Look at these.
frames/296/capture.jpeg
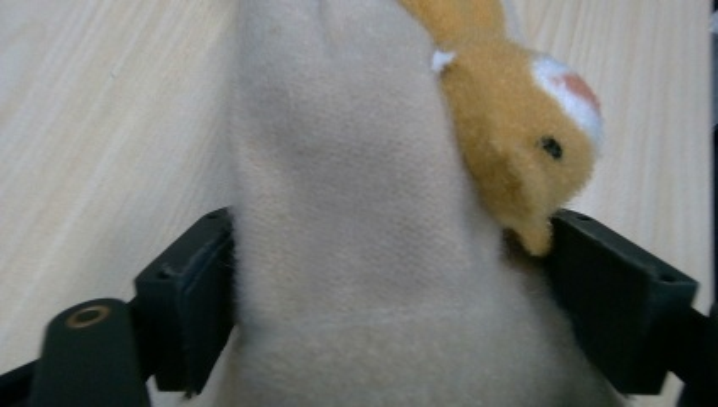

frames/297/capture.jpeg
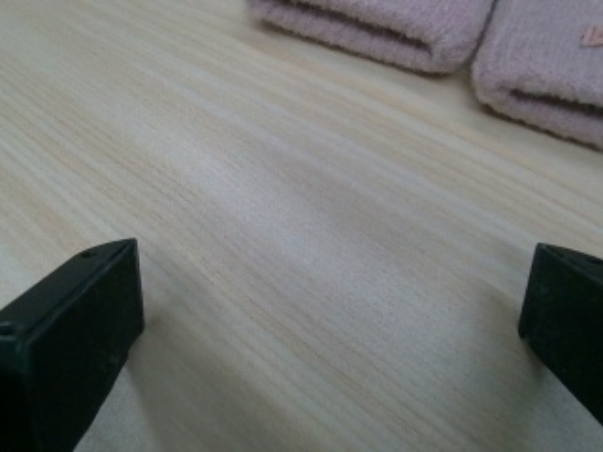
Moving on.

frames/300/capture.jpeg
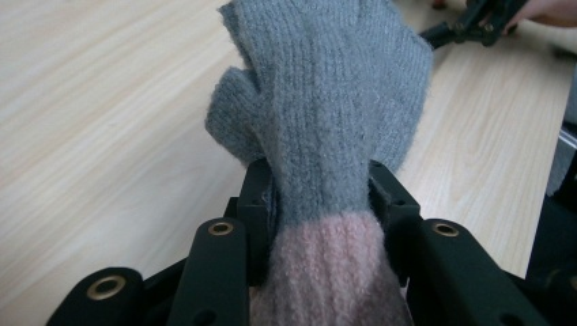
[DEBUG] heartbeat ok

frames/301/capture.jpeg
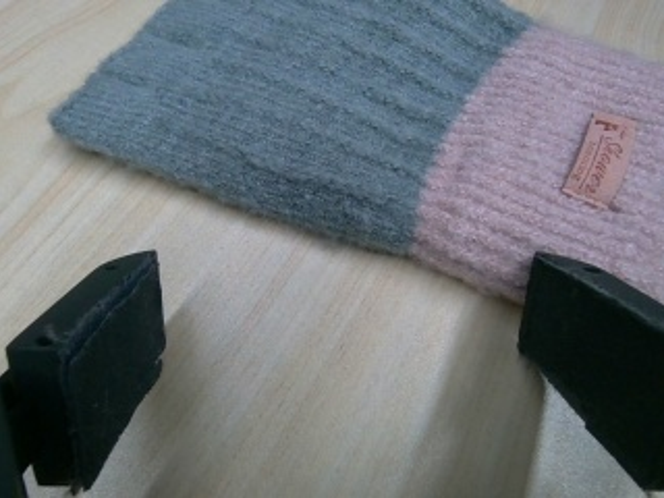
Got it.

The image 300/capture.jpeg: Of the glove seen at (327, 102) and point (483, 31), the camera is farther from point (483, 31).
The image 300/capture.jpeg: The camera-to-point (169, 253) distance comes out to eighteen centimetres.
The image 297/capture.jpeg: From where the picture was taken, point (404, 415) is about nine centimetres away.
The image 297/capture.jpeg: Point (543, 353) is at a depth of nine centimetres.
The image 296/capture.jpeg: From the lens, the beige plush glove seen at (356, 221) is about seven centimetres away.
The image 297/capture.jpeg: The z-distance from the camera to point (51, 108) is thirteen centimetres.
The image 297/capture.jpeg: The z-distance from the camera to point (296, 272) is eleven centimetres.
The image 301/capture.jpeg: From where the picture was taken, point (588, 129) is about twelve centimetres away.
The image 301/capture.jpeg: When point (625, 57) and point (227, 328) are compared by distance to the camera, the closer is point (227, 328).
